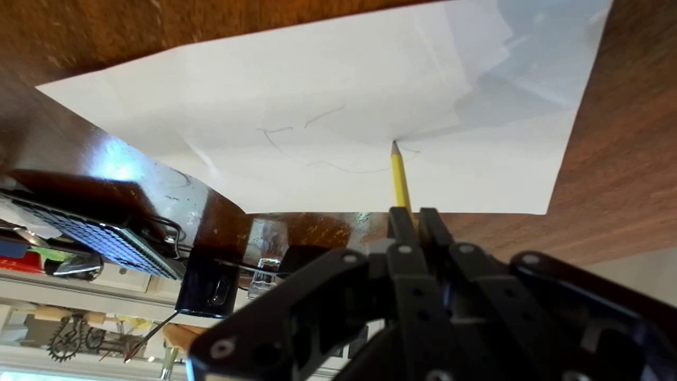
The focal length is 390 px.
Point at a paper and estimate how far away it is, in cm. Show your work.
Position in the image: (273, 110)
Edges: (66, 106), (578, 106)
Apparent size = 578 − 66 = 512 px
Physical size ≈ 28.9 cm
Depth = focal length × physical size / apparent size = 390 × 28.9 / 512 = 22.0 cm
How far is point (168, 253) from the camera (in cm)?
61.7
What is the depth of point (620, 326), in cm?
9.8
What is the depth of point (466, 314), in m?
0.110
